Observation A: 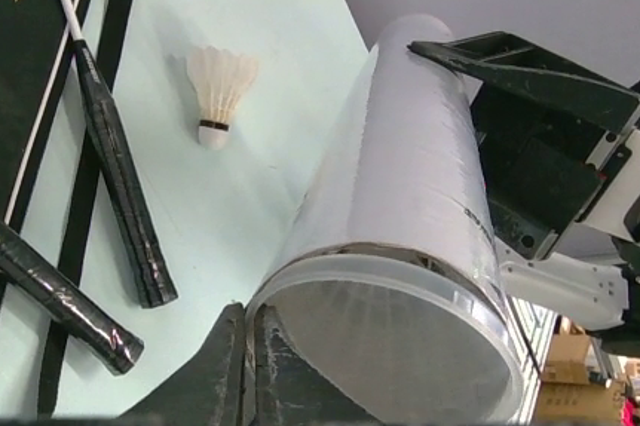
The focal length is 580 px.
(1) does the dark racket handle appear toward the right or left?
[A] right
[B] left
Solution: [B] left
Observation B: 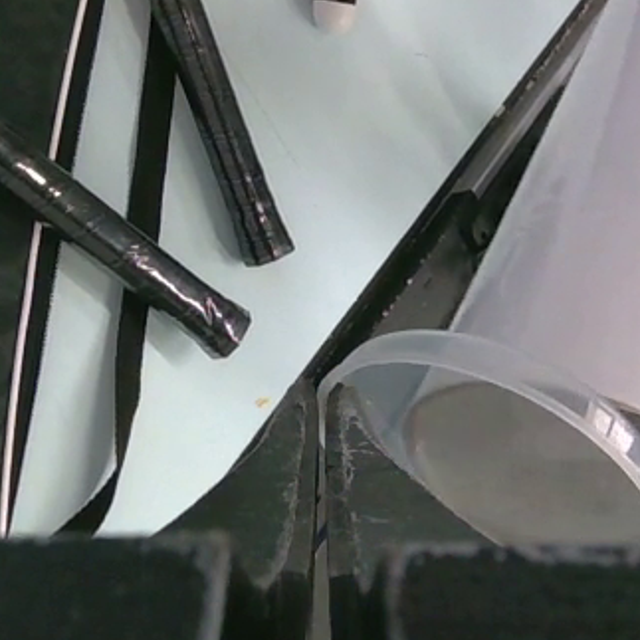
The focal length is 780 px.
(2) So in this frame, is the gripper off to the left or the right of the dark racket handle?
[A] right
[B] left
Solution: [A] right
